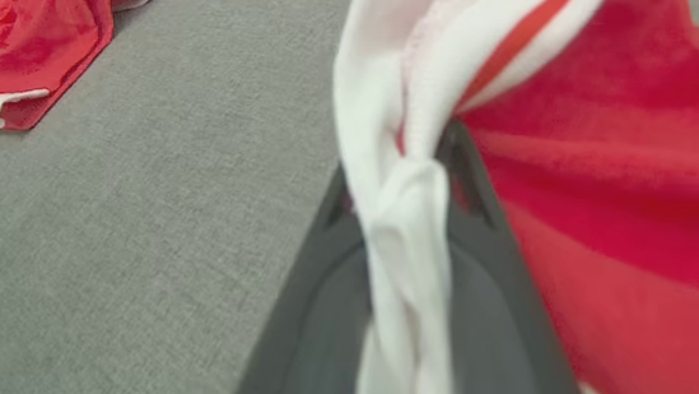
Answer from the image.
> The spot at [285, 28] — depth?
roughly 30 centimeters
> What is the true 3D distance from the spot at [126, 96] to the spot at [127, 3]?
roughly 10 centimeters
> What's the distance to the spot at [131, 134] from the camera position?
roughly 31 centimeters
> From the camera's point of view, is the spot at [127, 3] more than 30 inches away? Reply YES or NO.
NO
